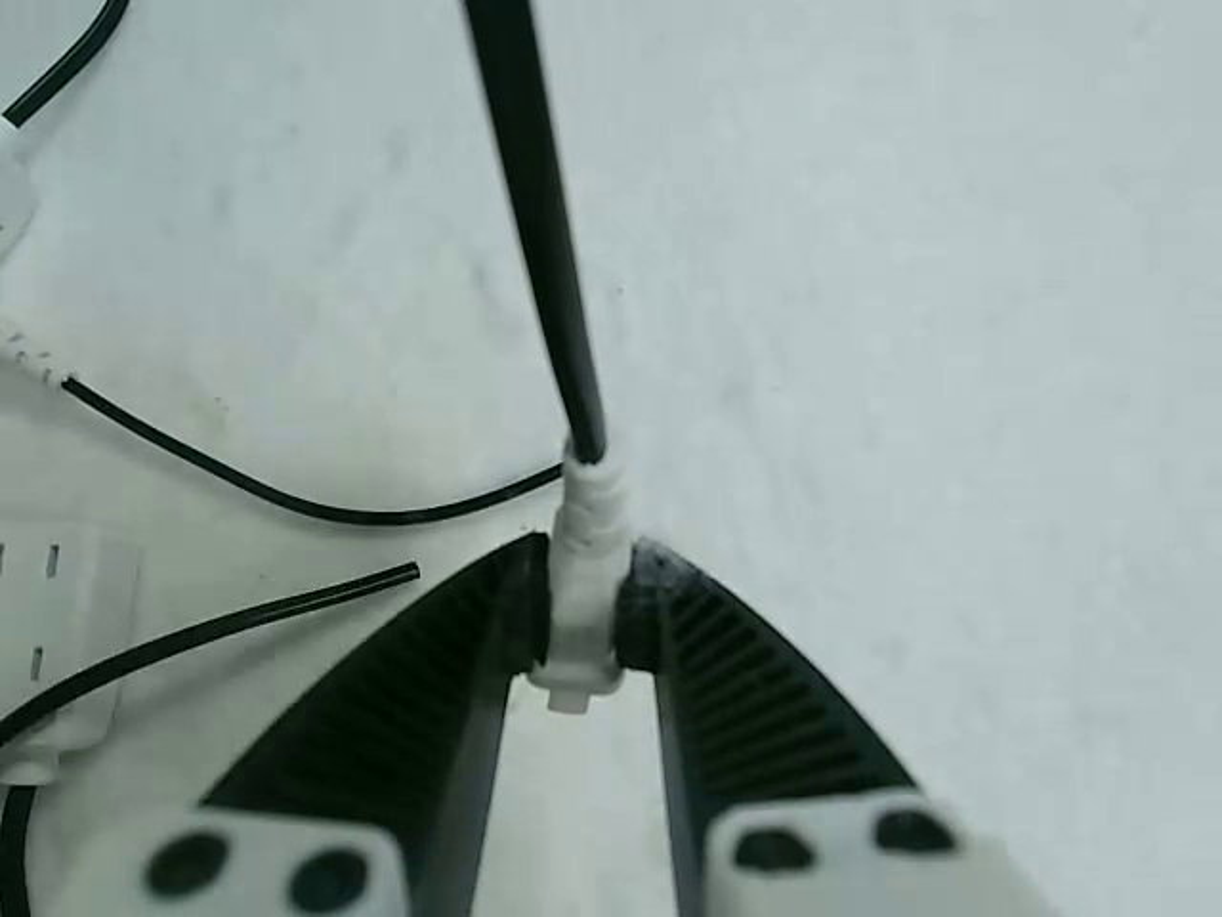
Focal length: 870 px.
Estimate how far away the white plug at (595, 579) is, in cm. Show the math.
Real size ≈ 1.0 cm
Endpoints: (551, 573), (621, 583)
Apparent size = √((621 − 551)² + (583 − 573)²) = 71 px
Distance from the camera = focal length × real size ÷ apparent size = 870 × 1.0 ÷ 71 = 12.3 cm
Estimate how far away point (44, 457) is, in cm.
21.5
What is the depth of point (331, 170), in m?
0.231
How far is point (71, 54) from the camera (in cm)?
23.4
